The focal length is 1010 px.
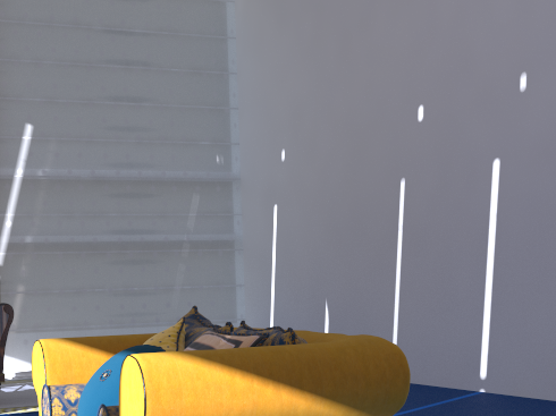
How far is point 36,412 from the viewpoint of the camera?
883 cm

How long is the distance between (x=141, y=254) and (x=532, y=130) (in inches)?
249

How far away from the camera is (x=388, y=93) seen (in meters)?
11.0

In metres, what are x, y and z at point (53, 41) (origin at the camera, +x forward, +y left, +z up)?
(13.32, 2.95, 2.19)

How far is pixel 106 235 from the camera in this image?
13393 mm

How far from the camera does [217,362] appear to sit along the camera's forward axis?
3.26 metres

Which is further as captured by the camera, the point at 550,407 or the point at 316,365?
the point at 550,407

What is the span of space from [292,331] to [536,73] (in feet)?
19.2

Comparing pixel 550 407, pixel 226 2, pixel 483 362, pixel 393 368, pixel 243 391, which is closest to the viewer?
pixel 243 391

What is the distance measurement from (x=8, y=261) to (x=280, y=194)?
3.63m

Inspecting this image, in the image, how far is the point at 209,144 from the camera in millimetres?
14190

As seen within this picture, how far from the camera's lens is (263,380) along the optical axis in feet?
10.7

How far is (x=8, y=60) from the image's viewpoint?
1303 cm

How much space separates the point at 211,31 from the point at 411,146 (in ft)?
15.8

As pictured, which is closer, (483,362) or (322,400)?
(322,400)

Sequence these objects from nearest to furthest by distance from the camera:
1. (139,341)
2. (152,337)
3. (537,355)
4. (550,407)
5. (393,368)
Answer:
(393,368), (152,337), (139,341), (550,407), (537,355)

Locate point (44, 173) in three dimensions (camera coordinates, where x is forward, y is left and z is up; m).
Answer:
(13.10, 3.05, 0.45)

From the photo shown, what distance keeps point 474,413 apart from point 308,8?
6.30 meters

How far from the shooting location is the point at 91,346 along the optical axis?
463cm

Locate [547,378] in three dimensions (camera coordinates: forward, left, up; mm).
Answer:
(8666, -2307, -1462)

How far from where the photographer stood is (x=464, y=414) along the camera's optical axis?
786cm

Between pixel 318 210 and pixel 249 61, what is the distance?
2865 mm

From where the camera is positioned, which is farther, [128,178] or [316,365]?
[128,178]
